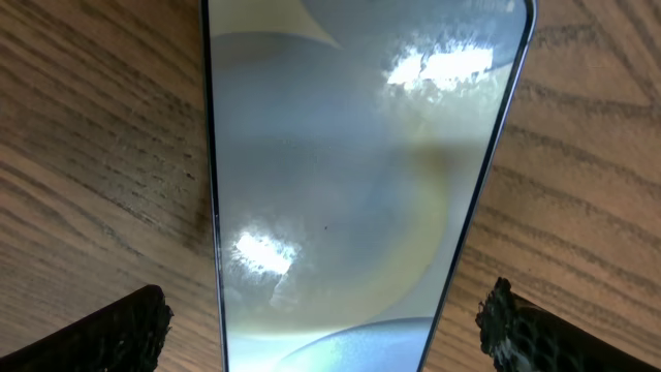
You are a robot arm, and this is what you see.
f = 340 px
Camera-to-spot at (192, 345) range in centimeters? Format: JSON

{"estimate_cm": 13.0}

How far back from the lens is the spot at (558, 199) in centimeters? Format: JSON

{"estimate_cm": 10.9}

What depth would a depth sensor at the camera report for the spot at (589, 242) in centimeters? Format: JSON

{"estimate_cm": 11.7}

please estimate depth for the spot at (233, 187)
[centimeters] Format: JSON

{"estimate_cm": 9.9}

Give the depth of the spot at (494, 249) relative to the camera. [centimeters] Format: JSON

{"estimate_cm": 11.6}

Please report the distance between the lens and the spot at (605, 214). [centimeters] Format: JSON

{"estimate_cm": 11.2}

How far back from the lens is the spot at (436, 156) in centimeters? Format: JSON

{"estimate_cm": 9.7}

